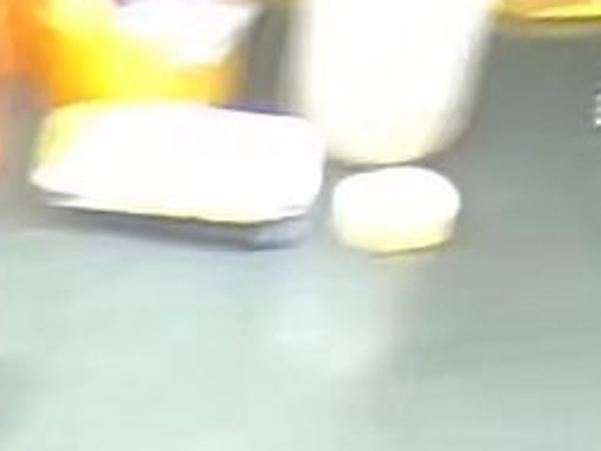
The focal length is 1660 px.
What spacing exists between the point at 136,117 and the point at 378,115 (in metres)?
0.11

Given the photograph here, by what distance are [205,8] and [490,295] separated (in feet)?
0.68

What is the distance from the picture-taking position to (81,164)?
73.6 cm

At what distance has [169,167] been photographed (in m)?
0.74

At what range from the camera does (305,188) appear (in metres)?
0.74

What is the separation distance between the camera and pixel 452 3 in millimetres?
747

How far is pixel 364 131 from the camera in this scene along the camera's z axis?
0.77 metres

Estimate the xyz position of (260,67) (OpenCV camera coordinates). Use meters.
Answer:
(-0.020, -0.076, 0.805)

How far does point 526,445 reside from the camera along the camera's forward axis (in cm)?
71.1

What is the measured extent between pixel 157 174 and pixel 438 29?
14.1 centimetres

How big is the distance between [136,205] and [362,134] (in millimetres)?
115

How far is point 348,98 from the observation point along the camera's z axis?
767 millimetres

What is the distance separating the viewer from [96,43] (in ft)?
2.53

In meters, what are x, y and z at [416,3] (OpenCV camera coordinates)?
(0.051, -0.099, 0.745)

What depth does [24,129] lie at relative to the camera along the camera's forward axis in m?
0.74

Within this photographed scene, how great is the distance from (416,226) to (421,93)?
61 mm

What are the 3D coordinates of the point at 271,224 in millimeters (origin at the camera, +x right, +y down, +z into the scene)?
(-13, -1, 730)
